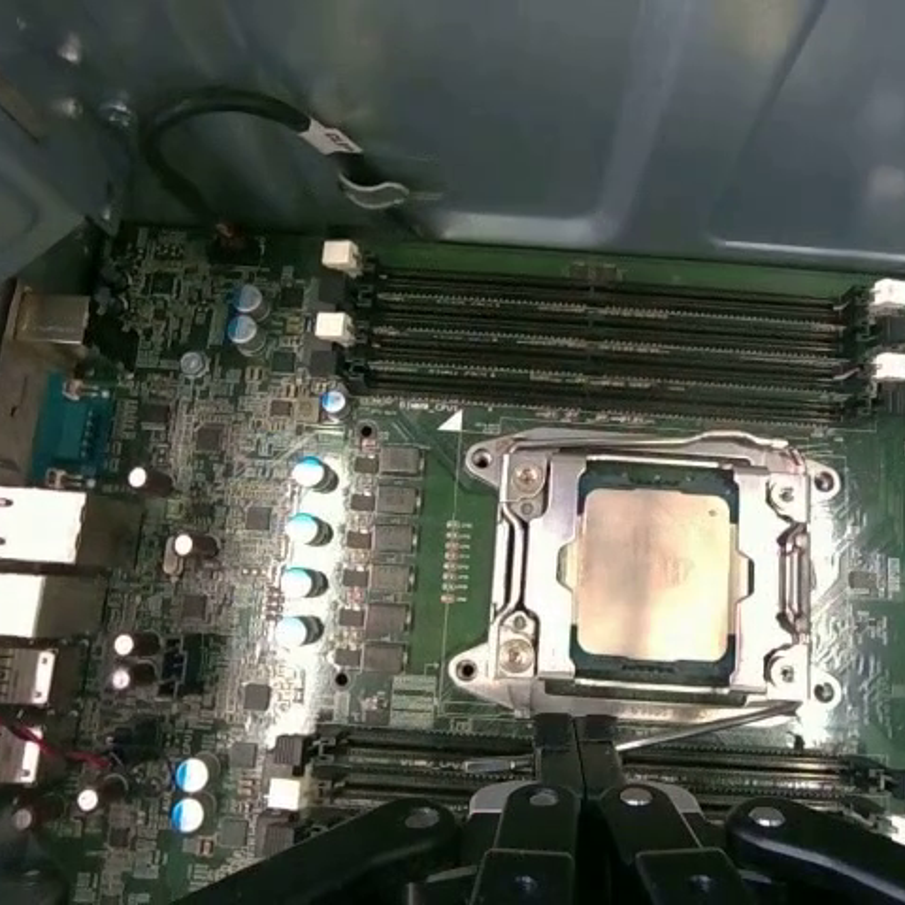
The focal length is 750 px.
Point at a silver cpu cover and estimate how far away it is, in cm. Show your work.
Position in the image: (653, 594)
Opposite edges: (494, 565), (811, 582)
Size in pixels = √((811 - 494)² + (582 - 565)²) = 317 px
Physical size ≈ 8.3 cm
Distance = focal length · physical size / size in pixels = 750 · 8.3 / 317 = 19.6 cm
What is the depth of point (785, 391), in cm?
20.9
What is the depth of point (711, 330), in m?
0.210
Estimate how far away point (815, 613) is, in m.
0.199
